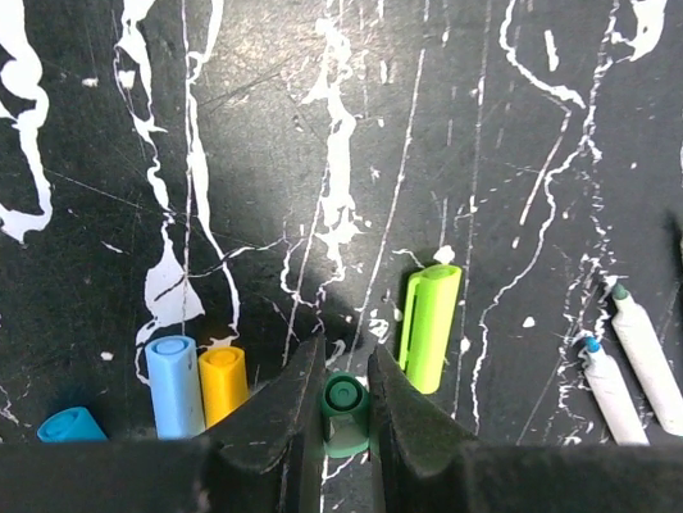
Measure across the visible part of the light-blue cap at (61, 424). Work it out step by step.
Real span: about 1.3 cm
Endpoints: (41, 425), (96, 423)
Span in pixels = sqrt((96 - 41)^2 + (425 - 423)^2) = 55 px
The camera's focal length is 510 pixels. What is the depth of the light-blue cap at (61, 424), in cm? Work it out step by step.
Distance = focal length * real span / span in pixels = 510 * 1.3 / 55 = 12.1 cm
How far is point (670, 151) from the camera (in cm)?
17.3
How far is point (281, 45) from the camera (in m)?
0.115
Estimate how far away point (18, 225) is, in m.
0.109
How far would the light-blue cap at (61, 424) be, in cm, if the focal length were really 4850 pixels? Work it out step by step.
Distance = focal length * real span / span in pixels = 4850 * 1.3 / 55 = 114.6 cm
